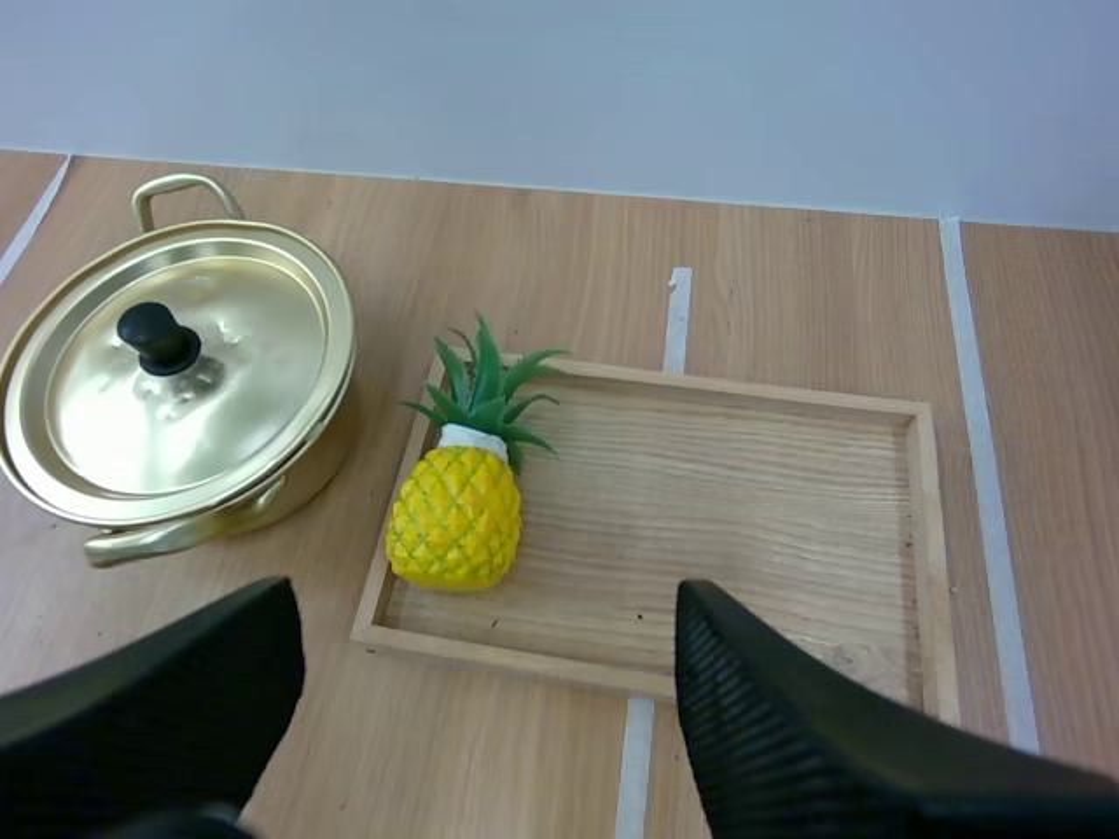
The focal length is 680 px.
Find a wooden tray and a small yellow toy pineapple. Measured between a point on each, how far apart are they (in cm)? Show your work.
Wooden tray: at (787, 507), depth ≈ 33.6 cm
Small yellow toy pineapple: at (455, 520), depth ≈ 28.0 cm
Gap across the image ≈ 15.6 cm
Depth gap = 33.6 − 28.0 = 5.6 cm
Total distance = √(gap across the image² + depth gap²) = √(15.6² + 5.6²) = 16.6 cm
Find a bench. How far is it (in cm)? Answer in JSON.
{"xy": [787, 298], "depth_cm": 40.5}
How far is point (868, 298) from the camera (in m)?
0.402
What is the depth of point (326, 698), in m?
0.314
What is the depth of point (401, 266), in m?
0.432
